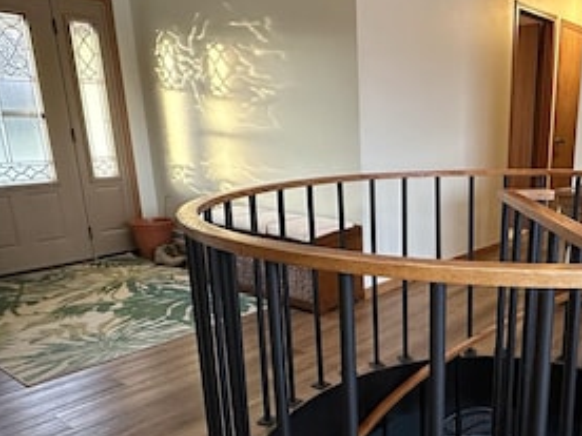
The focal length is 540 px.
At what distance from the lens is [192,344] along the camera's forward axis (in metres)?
3.10

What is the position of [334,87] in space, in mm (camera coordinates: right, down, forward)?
(333, -830, 3682)

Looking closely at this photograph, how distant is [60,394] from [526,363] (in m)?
2.23

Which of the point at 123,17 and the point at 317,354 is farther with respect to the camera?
the point at 123,17

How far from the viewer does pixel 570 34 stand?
16.9 ft

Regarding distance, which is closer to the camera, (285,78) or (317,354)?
(317,354)

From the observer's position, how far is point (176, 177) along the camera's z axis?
17.7ft

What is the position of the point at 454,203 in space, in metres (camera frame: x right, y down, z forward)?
(1.36, -0.11, 4.27)

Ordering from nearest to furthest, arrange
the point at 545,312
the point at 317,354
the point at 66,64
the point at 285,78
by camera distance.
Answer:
the point at 545,312
the point at 317,354
the point at 285,78
the point at 66,64

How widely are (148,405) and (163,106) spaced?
3.41m

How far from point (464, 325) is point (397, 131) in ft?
4.85

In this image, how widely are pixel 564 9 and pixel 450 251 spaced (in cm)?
274

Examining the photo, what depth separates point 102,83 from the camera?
535 cm

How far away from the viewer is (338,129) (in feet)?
12.2

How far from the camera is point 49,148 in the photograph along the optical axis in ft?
16.7

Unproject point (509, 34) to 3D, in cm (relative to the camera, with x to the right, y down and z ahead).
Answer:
(187, -153, 445)

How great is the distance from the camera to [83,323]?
144 inches

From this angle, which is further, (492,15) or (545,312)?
(492,15)

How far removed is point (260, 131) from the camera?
4.35 meters

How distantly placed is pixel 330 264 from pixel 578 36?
5.64 m

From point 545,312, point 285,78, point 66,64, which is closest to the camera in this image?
point 545,312

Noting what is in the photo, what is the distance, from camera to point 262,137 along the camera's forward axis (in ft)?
14.2

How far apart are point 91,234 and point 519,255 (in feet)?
14.4
